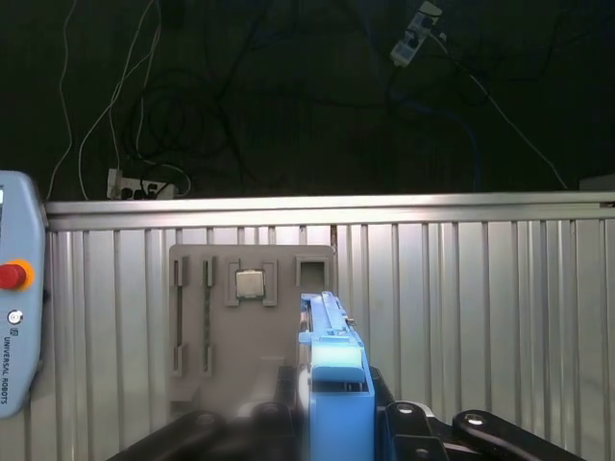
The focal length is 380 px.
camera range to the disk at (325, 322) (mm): 184
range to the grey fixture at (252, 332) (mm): 480
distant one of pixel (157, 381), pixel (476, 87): pixel (476, 87)
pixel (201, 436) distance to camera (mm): 95
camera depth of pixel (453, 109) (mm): 1329
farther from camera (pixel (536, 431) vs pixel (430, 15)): pixel (430, 15)
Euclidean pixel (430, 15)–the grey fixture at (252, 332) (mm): 1314
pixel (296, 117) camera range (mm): 1308
